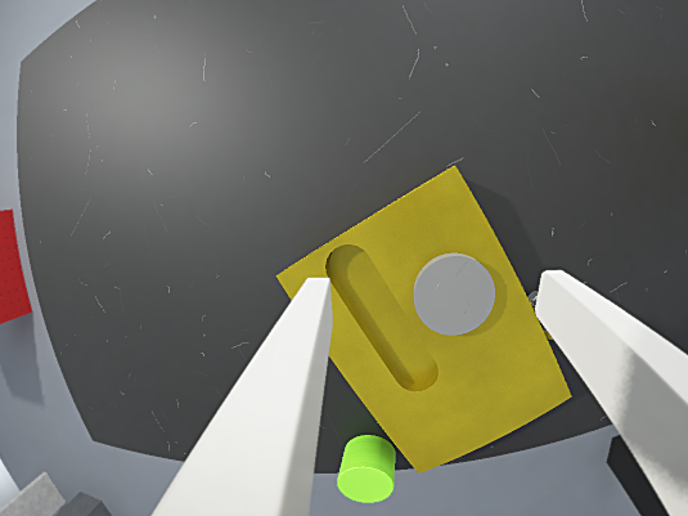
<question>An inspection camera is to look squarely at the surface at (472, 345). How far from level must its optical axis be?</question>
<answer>90°</answer>
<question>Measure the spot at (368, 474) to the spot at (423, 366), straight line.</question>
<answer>11 centimetres</answer>
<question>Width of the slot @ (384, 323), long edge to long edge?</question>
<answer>3 centimetres</answer>
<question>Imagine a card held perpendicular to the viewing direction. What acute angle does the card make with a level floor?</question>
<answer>14°</answer>
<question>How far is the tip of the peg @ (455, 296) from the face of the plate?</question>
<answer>1 centimetre</answer>
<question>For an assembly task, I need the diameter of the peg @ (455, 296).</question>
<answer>5 centimetres</answer>
